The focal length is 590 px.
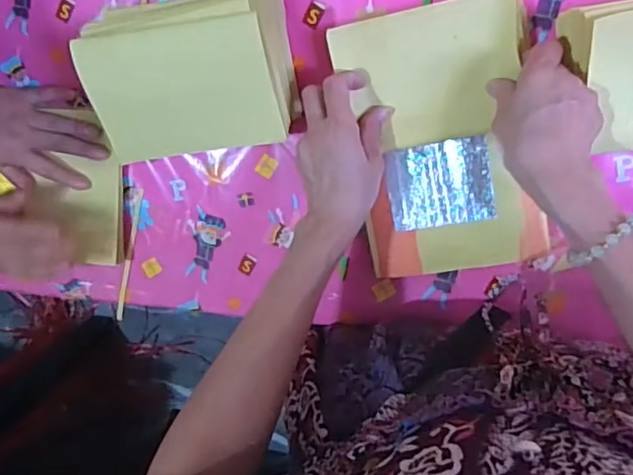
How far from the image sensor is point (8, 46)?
579mm

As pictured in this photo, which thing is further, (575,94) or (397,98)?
(397,98)

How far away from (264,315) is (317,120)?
170 millimetres

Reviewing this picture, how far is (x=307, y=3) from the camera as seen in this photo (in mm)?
531

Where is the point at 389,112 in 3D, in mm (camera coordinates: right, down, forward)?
(64, -112, 521)

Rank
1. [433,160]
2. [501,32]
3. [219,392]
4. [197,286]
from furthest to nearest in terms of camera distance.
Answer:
[197,286] → [433,160] → [501,32] → [219,392]

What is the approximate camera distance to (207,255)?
62.0cm

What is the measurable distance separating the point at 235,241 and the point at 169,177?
0.310 feet

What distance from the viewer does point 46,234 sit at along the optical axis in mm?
549

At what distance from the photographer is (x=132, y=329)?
5.032 feet

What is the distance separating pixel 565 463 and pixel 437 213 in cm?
27.7

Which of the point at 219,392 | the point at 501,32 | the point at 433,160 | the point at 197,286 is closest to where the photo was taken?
the point at 219,392

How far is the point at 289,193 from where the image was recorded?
23.22 inches

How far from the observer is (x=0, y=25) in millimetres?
580

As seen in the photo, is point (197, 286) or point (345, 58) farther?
point (197, 286)

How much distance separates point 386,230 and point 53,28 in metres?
0.39

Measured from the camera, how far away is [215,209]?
23.85 inches

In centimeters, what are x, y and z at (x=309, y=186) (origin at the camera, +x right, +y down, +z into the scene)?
(-0.7, -4.4, 49.8)

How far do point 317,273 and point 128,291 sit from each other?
0.28 m

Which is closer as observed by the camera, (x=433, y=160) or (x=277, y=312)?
(x=277, y=312)

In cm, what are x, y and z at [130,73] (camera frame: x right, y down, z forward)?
(-15.9, -14.0, 48.9)

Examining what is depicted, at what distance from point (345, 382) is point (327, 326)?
13.7 cm

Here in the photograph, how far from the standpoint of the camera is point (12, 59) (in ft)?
1.90
